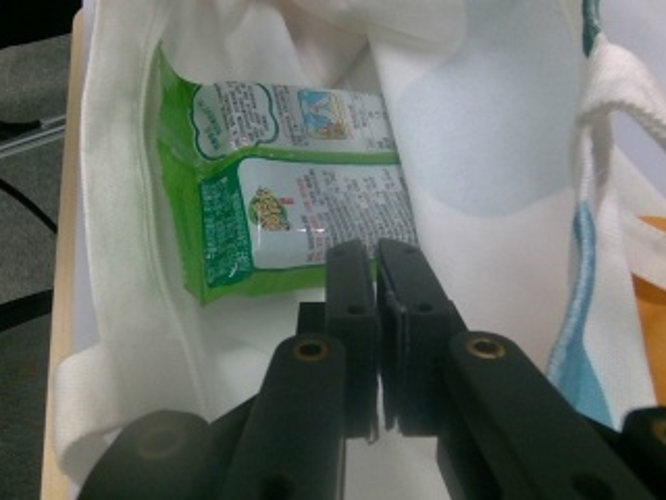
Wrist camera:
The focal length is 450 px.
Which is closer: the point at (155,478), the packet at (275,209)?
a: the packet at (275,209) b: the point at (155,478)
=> b
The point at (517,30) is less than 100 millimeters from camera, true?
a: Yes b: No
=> b
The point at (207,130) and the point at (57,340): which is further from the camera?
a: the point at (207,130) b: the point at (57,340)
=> b
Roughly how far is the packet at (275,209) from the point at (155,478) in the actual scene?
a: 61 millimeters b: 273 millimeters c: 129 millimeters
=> c
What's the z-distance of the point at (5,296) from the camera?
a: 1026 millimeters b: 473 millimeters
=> a
